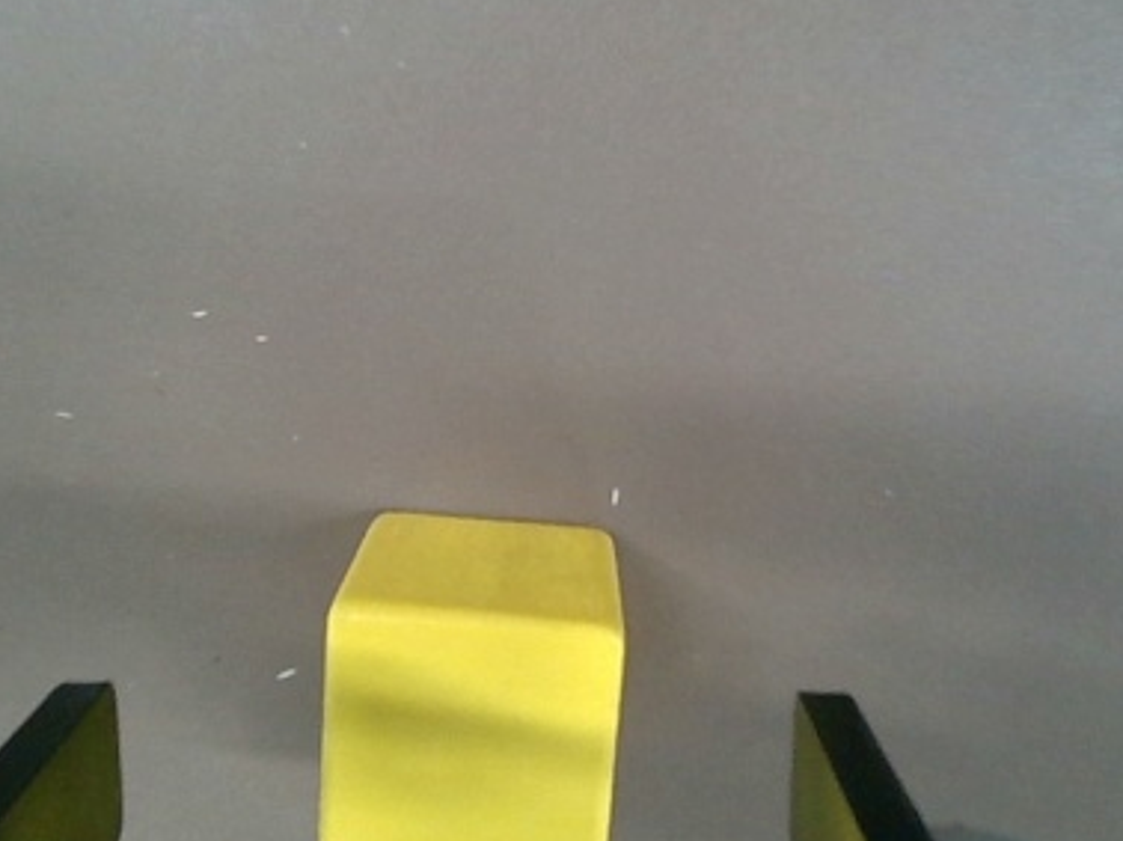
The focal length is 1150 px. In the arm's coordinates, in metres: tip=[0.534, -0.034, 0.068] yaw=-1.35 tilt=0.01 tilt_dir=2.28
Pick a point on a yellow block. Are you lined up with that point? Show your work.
Yellow block: pixel (479, 640)
Spot straight below the gripper: (474, 660)
Gap right in the image ≈ 0.001 m
Gap up in the image ≈ 0.004 m
Image right, in the arm's axes = (cos(yaw), sin(yaw)) = (cos(-1.35), sin(-1.35)) = (0.219, -0.976)
Image up, in the arm's axes = (-sin(yaw), cos(yaw)) = (0.976, 0.219)
Move = gap right · image right + gap up · image up = 0.001 · (0.219, -0.976) + 0.004 · (0.976, 0.219) = (0.004, 0.000) m
New position = tip + move = (0.534, -0.034) + (0.004, 0.000) = (0.538, -0.034) m
Distance to move = √(0.004² + 0.000²) = 0.004 m
Lined up (within 0.02 m)? 0.004 < 0.02, so yes
